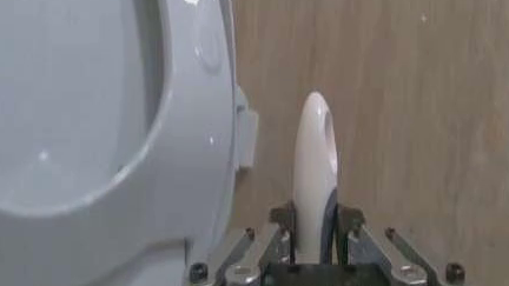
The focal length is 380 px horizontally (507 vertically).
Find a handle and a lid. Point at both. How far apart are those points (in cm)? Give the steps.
Handle: at (312, 157), depth ~ 19.9 cm
Lid: at (198, 12), depth ~ 42.5 cm
Offset in the image plane ~ 15.3 cm
Depth offset = 42.5 - 19.9 = 22.6 cm
Distance = sqrt(offset in the image plane**2 + depth offset**2) = sqrt(15.3**2 + 22.6**2) = 27.3 cm
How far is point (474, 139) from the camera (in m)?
0.571
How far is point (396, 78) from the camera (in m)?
0.655
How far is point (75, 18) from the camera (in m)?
0.380
